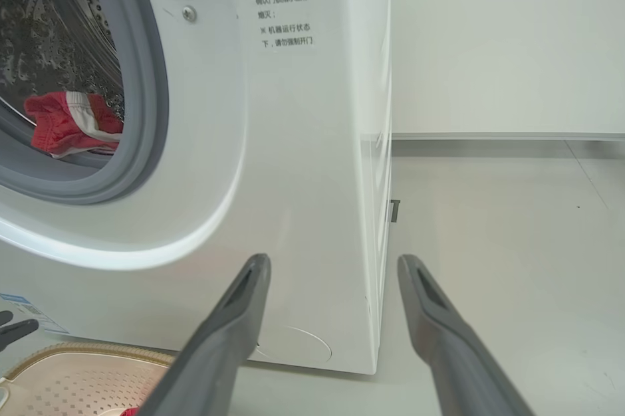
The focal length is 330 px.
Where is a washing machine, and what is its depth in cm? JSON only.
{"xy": [106, 238], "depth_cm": 34.1}
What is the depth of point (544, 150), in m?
0.811
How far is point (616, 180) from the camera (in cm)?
69.5
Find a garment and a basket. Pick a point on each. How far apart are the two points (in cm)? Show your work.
Garment: pixel (80, 127), depth ≈ 33.7 cm
Basket: pixel (83, 379), depth ≈ 39.2 cm
Offset across the image ≈ 29.5 cm
Depth offset = 39.2 - 33.7 = 5.5 cm
Distance = √(offset across the image² + depth offset²) = √(29.5² + 5.5²) = 30.0 cm
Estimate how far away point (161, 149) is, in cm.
25.2
